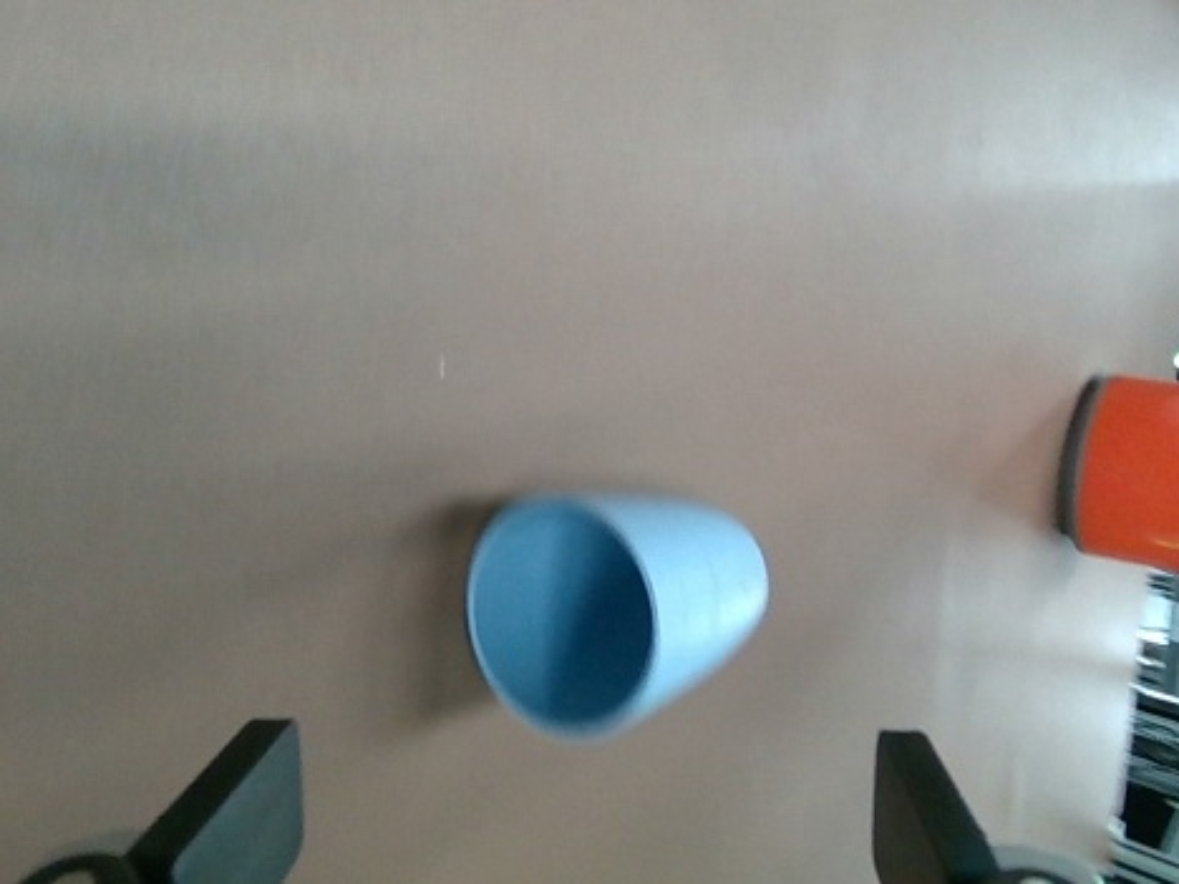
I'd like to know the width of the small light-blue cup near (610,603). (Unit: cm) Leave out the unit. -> 8.2
